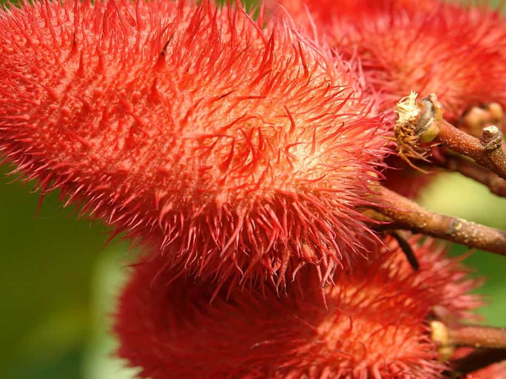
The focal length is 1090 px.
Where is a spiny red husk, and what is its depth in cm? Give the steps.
Location: (294, 330)
Edges: (119, 346), (478, 301)
Size in pixels = √((478 − 119)² + (346 − 301)²) = 362 px
Real size ≈ 4.0 cm
Depth = focal length × real size ÷ size in pixels = 1090 × 4.0 ÷ 362 = 12.0 cm
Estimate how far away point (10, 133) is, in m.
0.108
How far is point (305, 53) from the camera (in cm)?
11.4
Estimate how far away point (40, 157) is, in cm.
10.8
